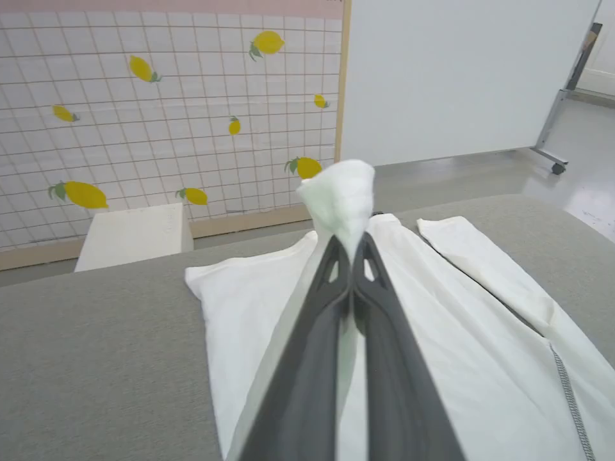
Input: From the camera's point of view, which is nearer: the spot at (281,161) or the spot at (605,246)?
Output: The spot at (605,246).
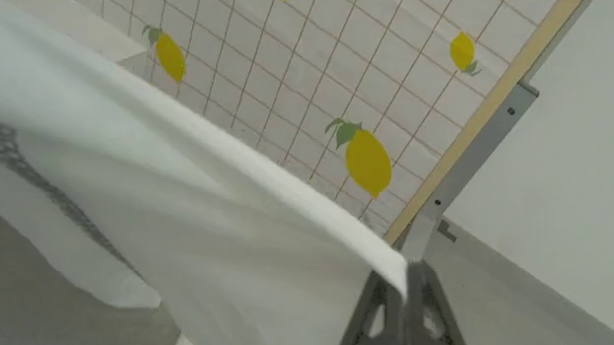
Input: From the camera's point of view, which is nearer: the spot at (311,91) or the spot at (522,338)?
Output: The spot at (311,91).
